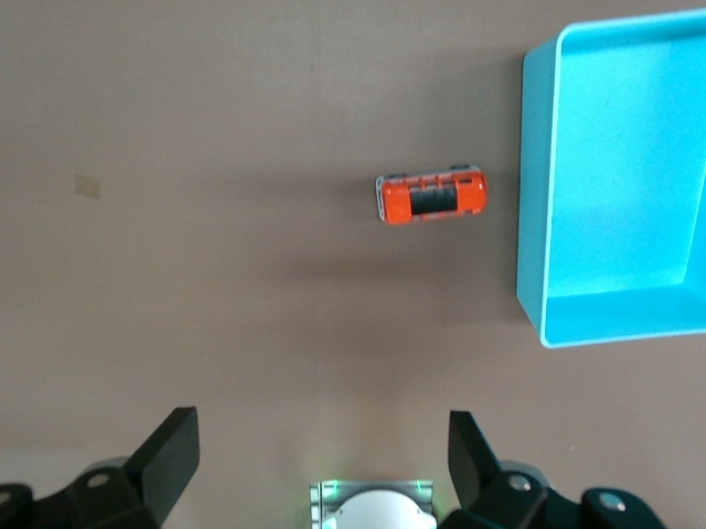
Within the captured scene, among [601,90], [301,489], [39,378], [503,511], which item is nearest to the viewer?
[503,511]

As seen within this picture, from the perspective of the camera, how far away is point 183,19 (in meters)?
0.44

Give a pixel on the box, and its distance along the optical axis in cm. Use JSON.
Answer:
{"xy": [532, 186], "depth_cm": 43.8}

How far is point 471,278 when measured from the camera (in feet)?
1.77

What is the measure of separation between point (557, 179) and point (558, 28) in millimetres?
160

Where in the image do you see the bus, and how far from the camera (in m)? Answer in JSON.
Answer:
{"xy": [432, 195], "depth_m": 0.453}

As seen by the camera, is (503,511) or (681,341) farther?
(681,341)

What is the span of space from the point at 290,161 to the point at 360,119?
0.300ft

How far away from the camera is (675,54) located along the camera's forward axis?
455 mm

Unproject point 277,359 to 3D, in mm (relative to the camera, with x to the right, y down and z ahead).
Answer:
(-105, 126, 575)

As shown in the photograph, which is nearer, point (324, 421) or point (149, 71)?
point (149, 71)

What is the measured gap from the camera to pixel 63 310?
0.54 m

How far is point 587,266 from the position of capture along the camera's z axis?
53.6cm

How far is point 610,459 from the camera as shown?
2.119 feet

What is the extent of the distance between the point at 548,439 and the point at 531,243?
1.154ft

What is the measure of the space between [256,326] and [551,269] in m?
0.39

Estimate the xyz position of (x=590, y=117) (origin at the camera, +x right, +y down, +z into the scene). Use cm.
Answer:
(26.4, -16.8, 47.6)

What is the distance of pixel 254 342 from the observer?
565mm

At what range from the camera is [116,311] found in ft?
1.79
